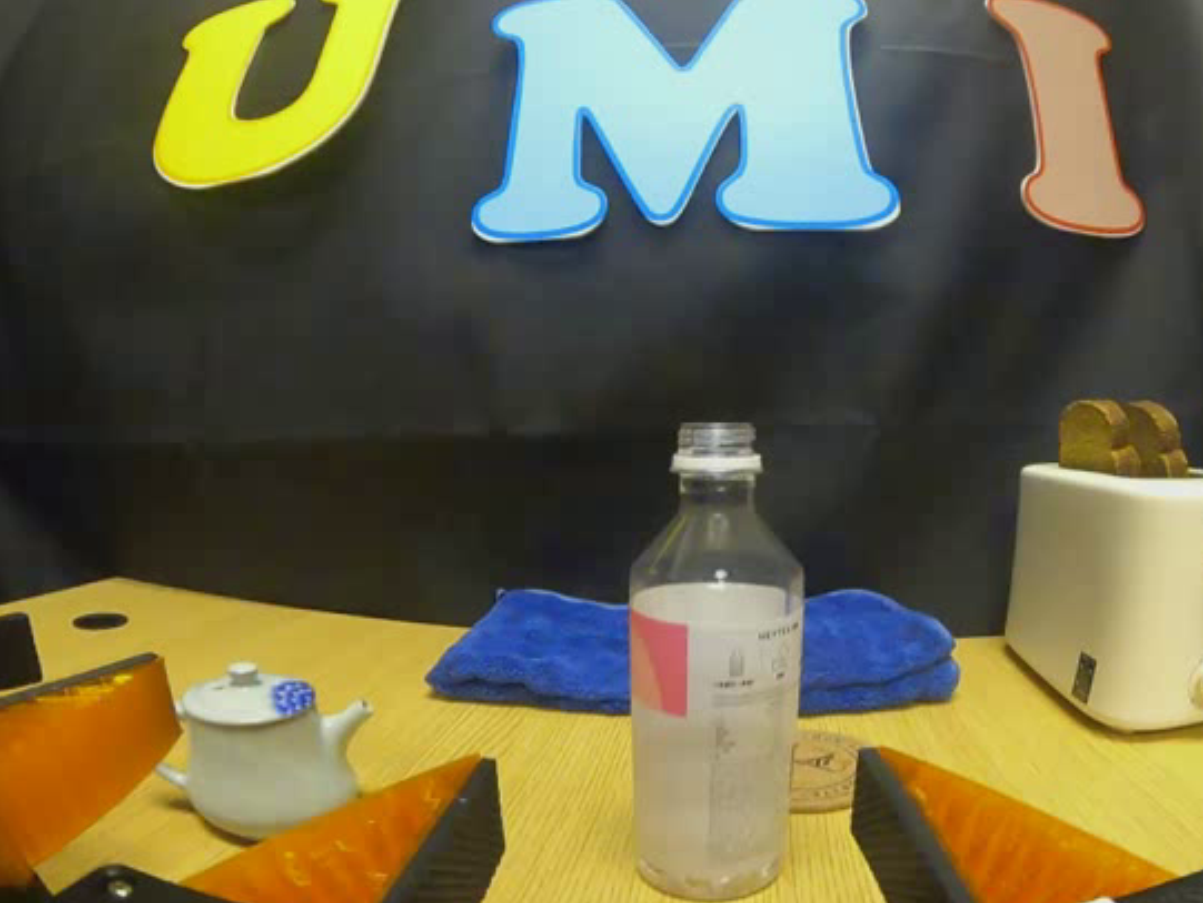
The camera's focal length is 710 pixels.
Judging by the image, how wide do you think the bottle at (712, 579) is (centimeters)?
5.3 cm

Which is nearest the camera out of the blue cloth at (543, 650) and the round coaster at (819, 779)?
The round coaster

Give me the range from the camera to the teapot lid at (247, 695). Report lengths in centimeters.
23.6 cm

The blue cloth at (543, 650) is how far from the teapot lid at (247, 695) (centimeters)?
23.9 cm

The bottle at (712, 579) is how far from the round coaster at (819, 779) (centimeters)?
18.6 cm

